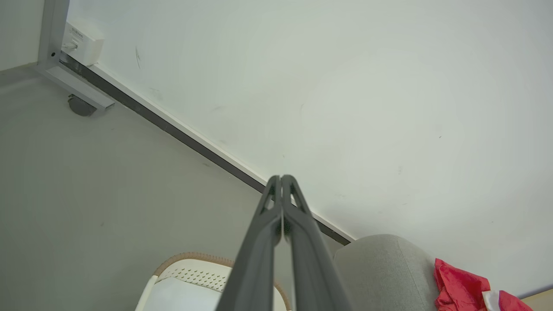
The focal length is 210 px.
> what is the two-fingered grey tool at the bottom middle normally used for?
it's used for gripping and picking things up.
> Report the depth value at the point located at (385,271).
about 558 mm
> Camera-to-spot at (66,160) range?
about 476 mm
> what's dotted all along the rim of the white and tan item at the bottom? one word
holes
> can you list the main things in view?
white wall, grey floor, white and tan item, rounded grey item, red fabric, gripper
